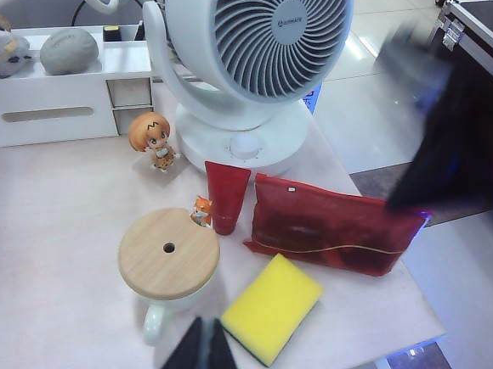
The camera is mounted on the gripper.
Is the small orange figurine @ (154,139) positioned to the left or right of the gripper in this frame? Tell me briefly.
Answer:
Hmm, left.
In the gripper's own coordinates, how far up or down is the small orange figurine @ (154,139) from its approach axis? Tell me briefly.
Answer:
It's 138 mm down in the gripper's frame.
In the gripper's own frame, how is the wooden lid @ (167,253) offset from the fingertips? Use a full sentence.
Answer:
Move 73 mm to the left, 194 mm down and 242 mm forward.
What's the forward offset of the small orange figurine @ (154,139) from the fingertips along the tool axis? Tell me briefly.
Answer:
402 mm along the approach axis.
